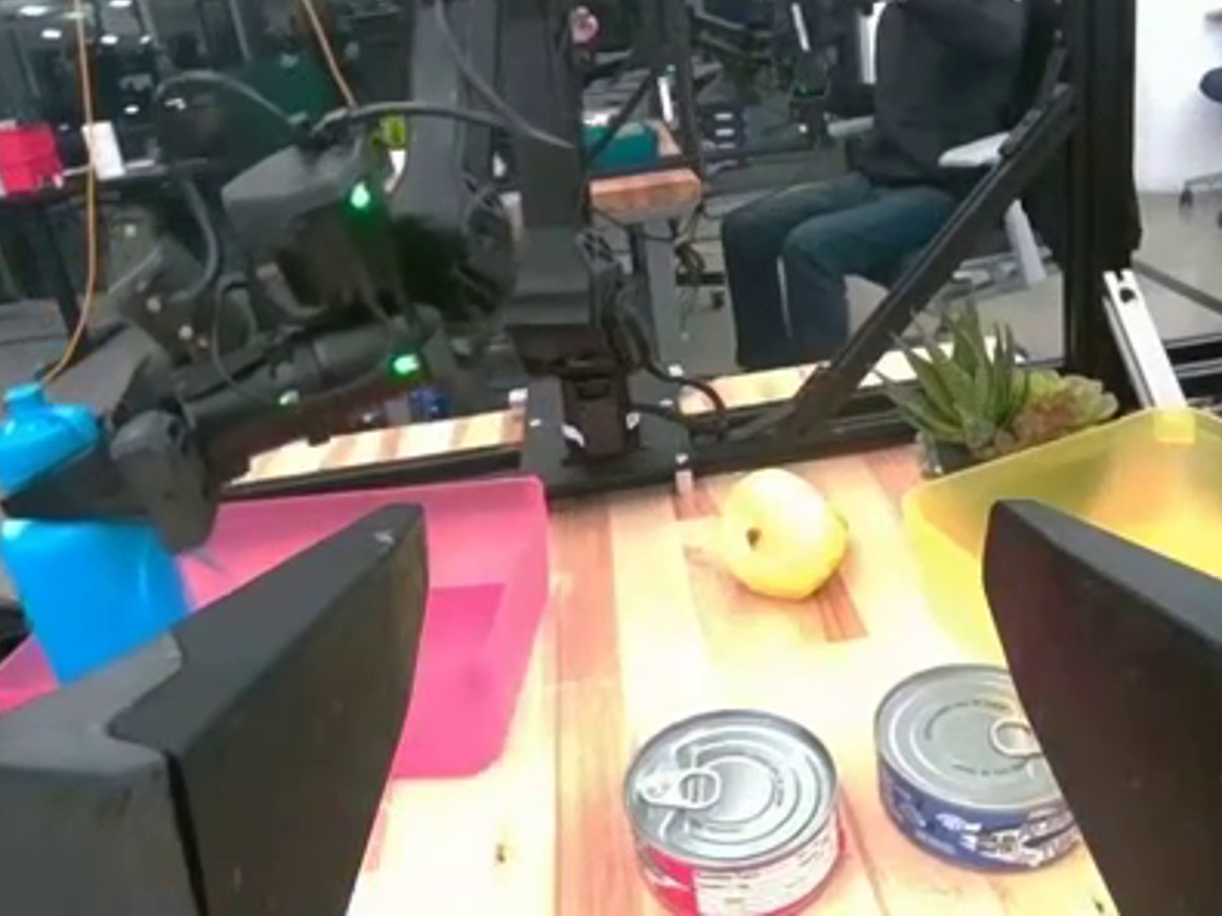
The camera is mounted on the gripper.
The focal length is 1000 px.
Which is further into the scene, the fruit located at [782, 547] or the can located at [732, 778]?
That's the fruit.
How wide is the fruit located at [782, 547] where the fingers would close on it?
Looks like 71 millimetres.
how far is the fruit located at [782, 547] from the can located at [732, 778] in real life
Somewhere around 168 millimetres.
